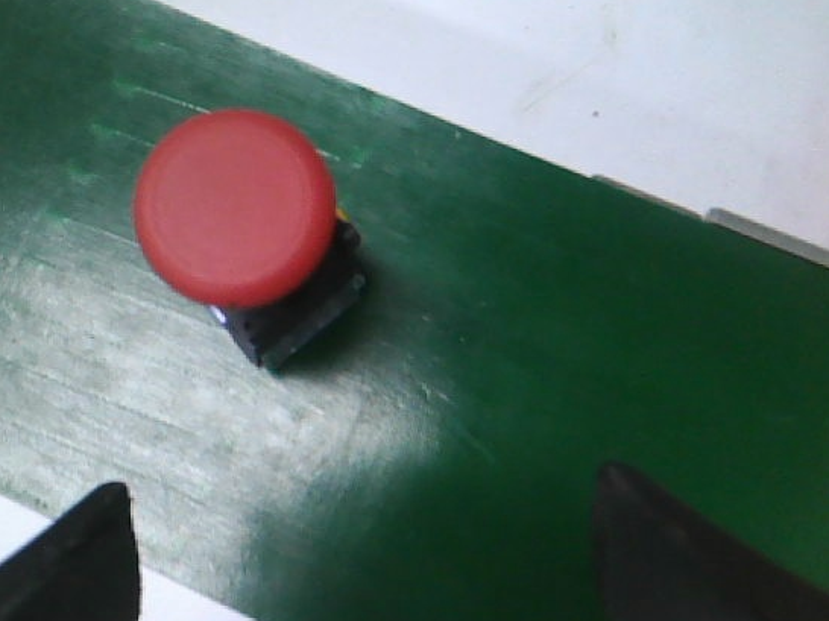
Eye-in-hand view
How wide do my fingers need to spread to hold the red button in centimetres?
Answer: 3.7
